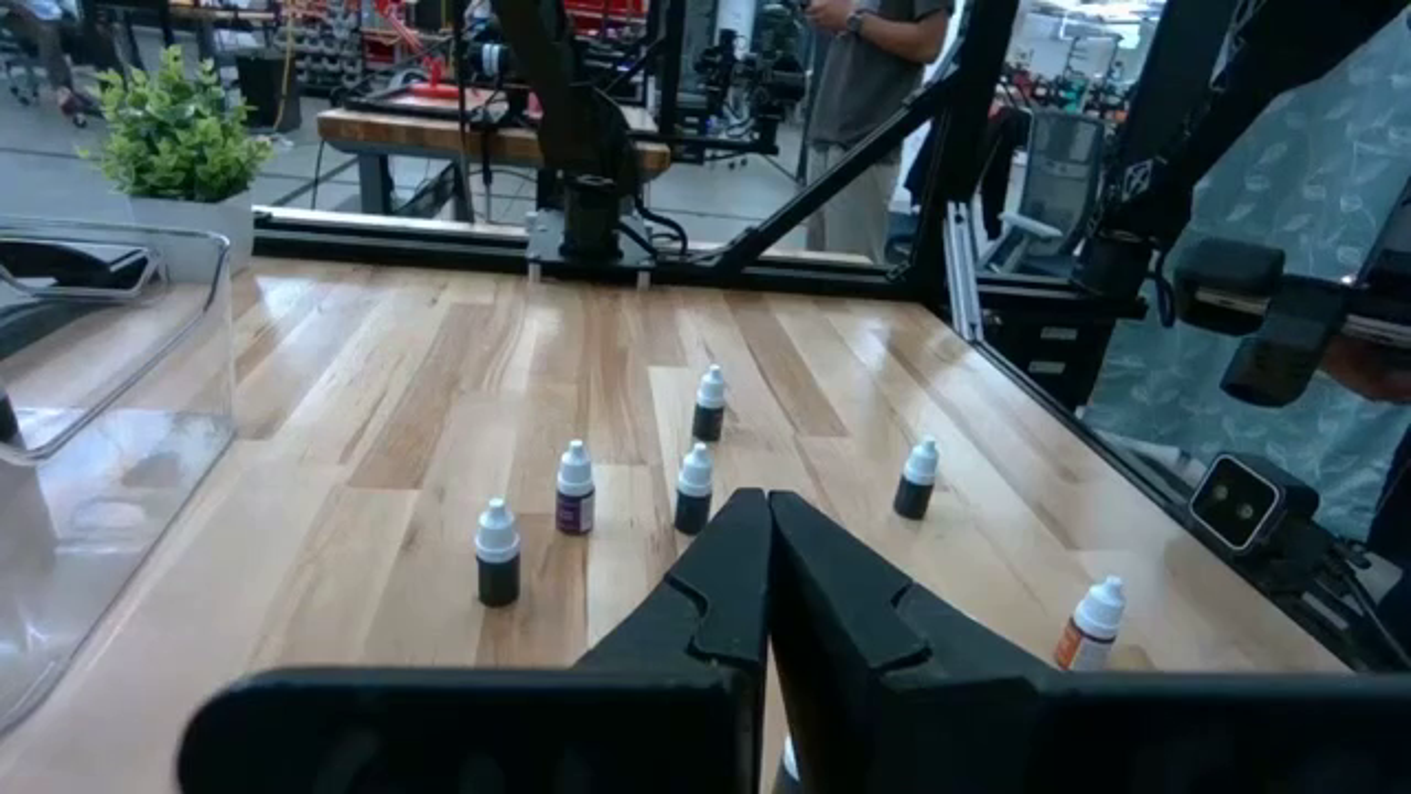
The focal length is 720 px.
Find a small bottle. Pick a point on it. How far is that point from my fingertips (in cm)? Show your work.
Where the fingertips would meet: at (777, 529), depth ≈ 11.0 cm
Small bottle: at (576, 464), depth ≈ 35.0 cm
Ahead = object depth - fingertip depth = 35.0 - 11.0 = 24.0 cm
Right of the fingertips ≈ -7.6 cm
Down from the fingertips ≈ 1.0 cm
Total distance = √(ahead² + right² + down²) = √(24.0² + (-7.6)² + 1.0²) = 25.2 cm
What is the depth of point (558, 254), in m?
0.70
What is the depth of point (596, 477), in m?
0.41
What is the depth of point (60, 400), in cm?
41.4
